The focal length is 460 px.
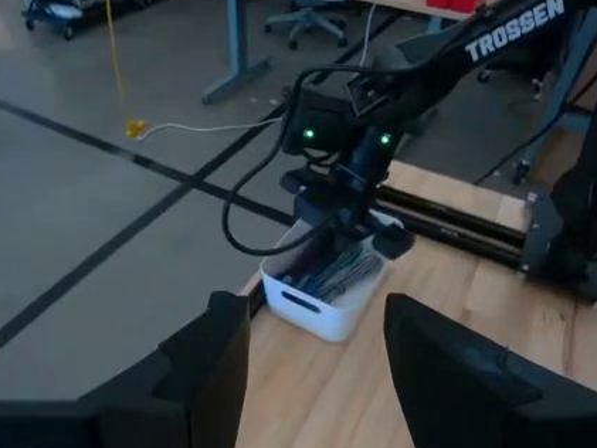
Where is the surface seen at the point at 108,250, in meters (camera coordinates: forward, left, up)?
(1.887, 0.796, -0.110)

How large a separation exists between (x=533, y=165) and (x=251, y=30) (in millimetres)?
2530

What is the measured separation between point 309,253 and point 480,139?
90.58 inches

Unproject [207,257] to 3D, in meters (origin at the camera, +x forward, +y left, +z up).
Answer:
(1.889, 0.378, -0.139)

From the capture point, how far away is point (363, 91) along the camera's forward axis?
0.488 metres

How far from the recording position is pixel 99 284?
1754mm

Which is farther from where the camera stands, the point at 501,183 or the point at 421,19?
the point at 421,19

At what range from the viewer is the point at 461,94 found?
3083 mm

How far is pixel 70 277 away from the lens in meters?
1.770

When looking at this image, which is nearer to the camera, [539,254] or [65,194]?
[539,254]

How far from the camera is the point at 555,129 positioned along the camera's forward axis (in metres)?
2.184

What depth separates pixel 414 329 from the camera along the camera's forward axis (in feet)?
0.288

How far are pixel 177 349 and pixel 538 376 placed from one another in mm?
55

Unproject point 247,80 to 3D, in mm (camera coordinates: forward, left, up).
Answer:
(3123, 349, 971)

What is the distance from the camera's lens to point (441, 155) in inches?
99.97

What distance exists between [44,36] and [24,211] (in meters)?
2.203

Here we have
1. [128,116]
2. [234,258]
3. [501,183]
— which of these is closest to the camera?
[234,258]

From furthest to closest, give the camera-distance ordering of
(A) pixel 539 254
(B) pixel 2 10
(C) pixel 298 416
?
(B) pixel 2 10, (A) pixel 539 254, (C) pixel 298 416

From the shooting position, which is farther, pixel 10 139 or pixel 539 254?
pixel 10 139

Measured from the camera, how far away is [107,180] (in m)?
2.247

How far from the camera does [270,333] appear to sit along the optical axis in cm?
61.4

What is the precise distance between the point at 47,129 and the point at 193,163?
919 mm

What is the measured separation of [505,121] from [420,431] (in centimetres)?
308.5
